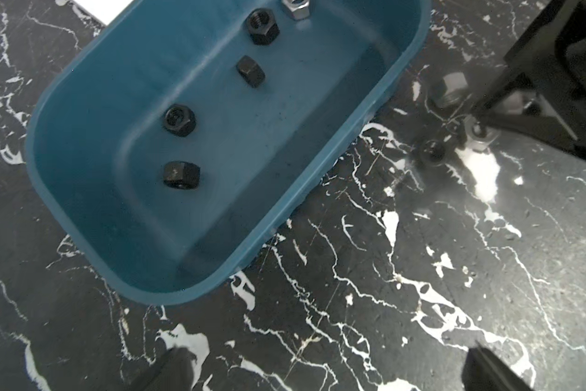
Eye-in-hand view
If the camera rolled a full turn around its lens axis, which side of the image would the large silver nut @ (448, 91) be on, right or left?
=> Right.
Taking image rows numbered from the bottom, is the row of the large silver nut @ (448, 91) minus the row of the black nut @ (263, 29) positive or negative?
=> Negative.
If the image is rotated 180 degrees, which side of the black nut @ (263, 29) does the large silver nut @ (448, 91) end up on: right or left?
=> Left.
If a loop walks image rows from top to bottom, which of the black nut @ (263, 29) or the large silver nut @ (448, 91) does it hit first?
=> The black nut.
